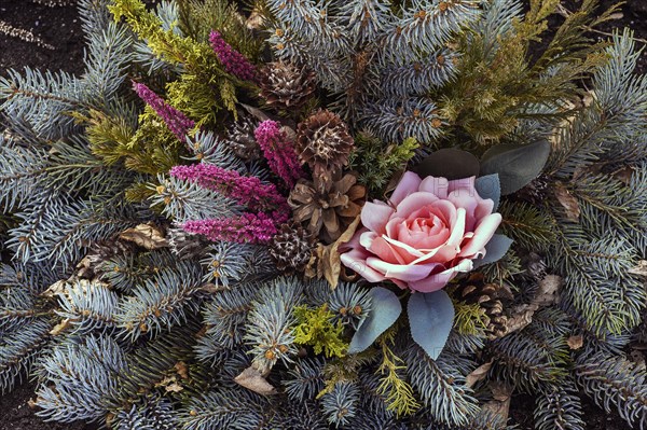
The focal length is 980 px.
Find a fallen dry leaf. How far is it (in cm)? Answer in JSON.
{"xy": [330, 258], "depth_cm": 65.3}
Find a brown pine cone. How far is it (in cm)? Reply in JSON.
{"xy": [324, 144], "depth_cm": 61.6}
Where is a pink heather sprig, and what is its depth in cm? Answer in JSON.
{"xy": [234, 186], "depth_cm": 61.6}
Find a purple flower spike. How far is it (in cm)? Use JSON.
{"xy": [235, 229], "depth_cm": 61.8}
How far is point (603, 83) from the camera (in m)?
0.691
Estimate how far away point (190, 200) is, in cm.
62.9
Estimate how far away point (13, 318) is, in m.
0.729
